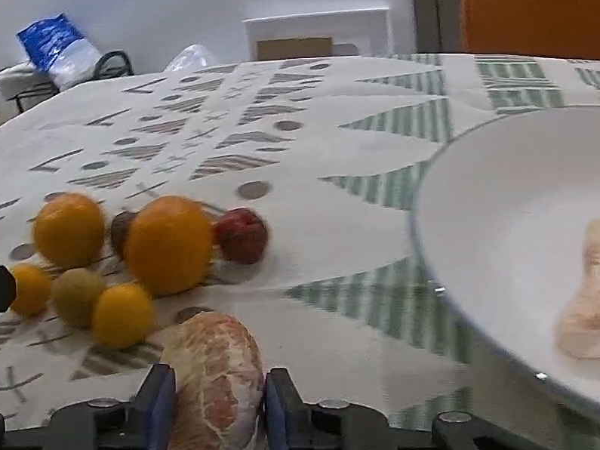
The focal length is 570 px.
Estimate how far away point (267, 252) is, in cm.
26.0
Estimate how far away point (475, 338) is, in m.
0.19
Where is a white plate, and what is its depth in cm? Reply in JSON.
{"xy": [507, 199], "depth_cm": 22.6}
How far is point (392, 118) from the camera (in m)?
0.36
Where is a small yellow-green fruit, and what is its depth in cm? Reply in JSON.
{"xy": [79, 288], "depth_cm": 23.8}
